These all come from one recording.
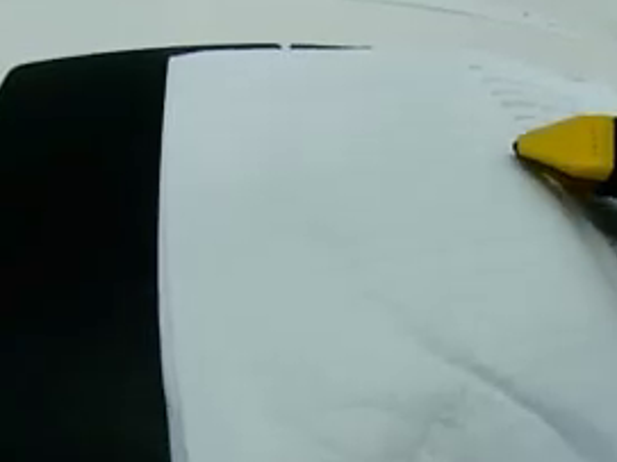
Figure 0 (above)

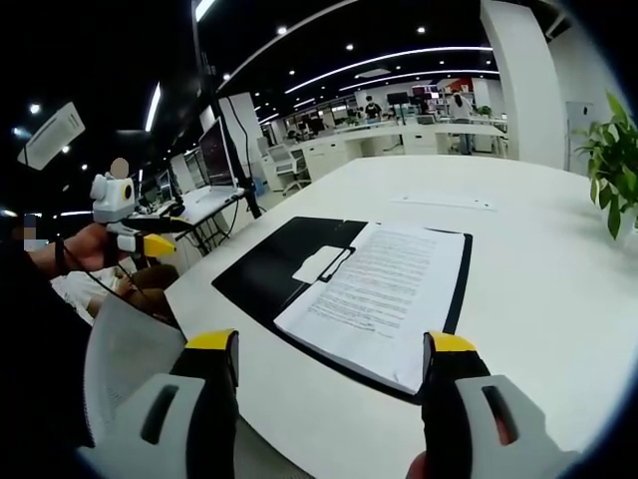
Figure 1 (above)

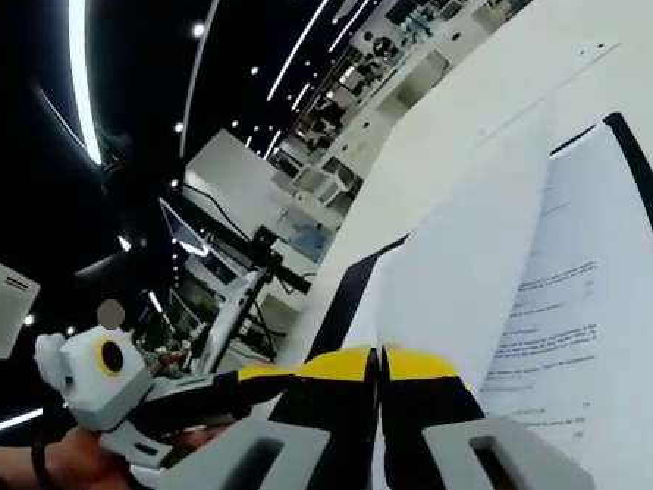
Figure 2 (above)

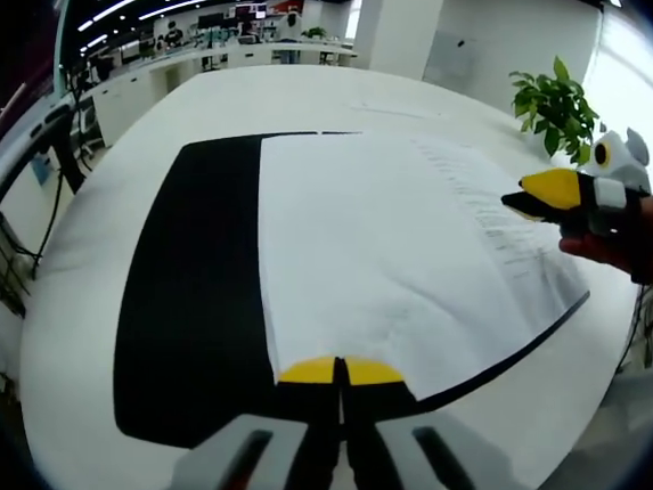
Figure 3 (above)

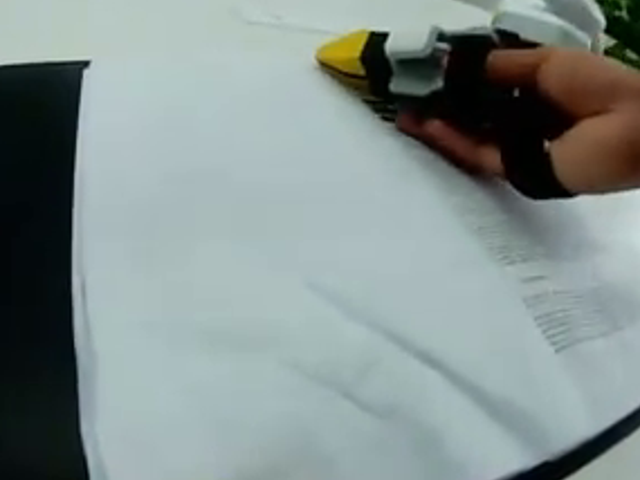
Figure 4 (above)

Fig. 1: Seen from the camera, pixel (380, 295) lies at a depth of twenty-eight centimetres.
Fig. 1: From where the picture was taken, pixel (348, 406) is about seventeen centimetres away.
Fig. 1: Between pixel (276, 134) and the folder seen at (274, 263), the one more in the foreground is the folder seen at (274, 263).
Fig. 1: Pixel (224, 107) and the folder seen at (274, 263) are four hundred eighty centimetres apart.
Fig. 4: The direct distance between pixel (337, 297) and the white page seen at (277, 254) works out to three centimetres.
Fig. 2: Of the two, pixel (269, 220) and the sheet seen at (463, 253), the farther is pixel (269, 220).
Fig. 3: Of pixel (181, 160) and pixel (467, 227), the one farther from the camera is pixel (181, 160).
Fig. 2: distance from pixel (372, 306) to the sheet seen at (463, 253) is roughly sixteen centimetres
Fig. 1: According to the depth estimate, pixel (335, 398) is eighteen centimetres from the camera.
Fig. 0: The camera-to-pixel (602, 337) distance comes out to sixteen centimetres.
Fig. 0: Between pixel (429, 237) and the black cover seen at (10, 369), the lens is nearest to the black cover seen at (10, 369).
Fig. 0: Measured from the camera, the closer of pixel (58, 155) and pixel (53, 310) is pixel (53, 310).
